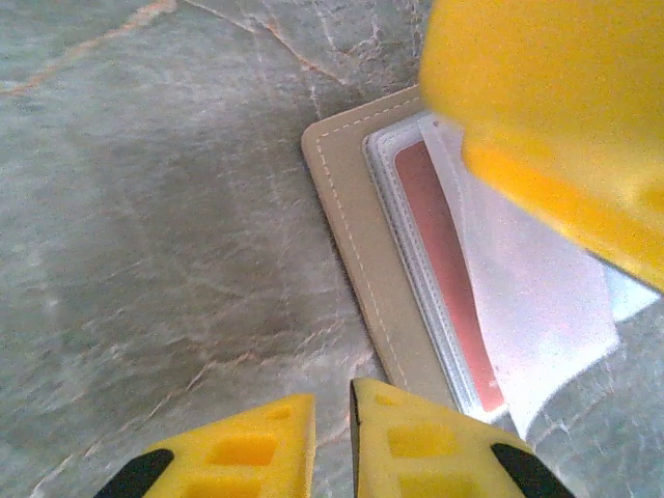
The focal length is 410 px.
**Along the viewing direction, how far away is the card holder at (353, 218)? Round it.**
It's roughly 4 inches from the lens.

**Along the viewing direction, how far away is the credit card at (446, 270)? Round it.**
It's roughly 5 inches from the lens.

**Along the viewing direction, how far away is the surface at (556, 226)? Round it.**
It's roughly 3 inches from the lens.

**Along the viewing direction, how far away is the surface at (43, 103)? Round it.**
It's roughly 3 inches from the lens.

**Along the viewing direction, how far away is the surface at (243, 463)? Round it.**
It's roughly 3 inches from the lens.

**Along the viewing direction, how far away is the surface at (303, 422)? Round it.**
It's roughly 3 inches from the lens.

